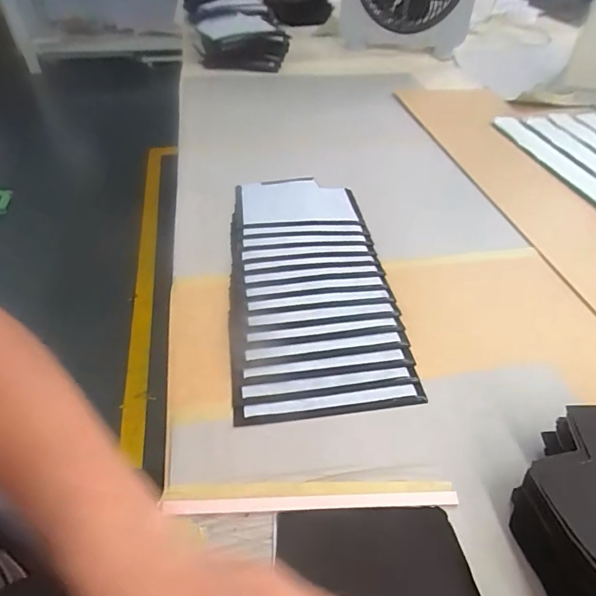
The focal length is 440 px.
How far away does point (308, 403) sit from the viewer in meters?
0.39

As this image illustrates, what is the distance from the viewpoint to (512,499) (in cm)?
32.7

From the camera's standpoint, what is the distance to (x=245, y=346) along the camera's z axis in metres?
0.43

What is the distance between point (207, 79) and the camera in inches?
39.60

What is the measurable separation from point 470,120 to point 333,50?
0.47 meters

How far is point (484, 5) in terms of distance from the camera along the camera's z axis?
3.883 ft

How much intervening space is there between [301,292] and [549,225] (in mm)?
737

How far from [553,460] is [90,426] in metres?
0.32

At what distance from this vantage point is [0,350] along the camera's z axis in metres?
0.28

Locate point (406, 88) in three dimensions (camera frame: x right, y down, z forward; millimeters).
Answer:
(240, -461, 984)

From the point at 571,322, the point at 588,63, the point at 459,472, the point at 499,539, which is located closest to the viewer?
the point at 499,539

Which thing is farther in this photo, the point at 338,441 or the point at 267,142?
the point at 267,142

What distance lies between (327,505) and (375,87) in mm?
956

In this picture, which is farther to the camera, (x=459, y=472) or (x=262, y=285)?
(x=262, y=285)

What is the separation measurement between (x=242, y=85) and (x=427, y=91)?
0.41 meters

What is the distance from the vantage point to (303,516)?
1.038 feet

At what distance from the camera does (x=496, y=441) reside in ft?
1.20

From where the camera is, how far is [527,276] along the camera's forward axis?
504 mm

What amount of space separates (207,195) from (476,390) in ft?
3.30

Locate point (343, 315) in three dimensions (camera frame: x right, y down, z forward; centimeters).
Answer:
(4.8, 1.9, 46.6)

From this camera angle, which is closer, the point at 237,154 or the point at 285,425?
the point at 285,425

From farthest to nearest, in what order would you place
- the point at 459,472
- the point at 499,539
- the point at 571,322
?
the point at 571,322 → the point at 459,472 → the point at 499,539

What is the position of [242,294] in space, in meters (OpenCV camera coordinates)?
(-0.060, -0.004, 0.486)
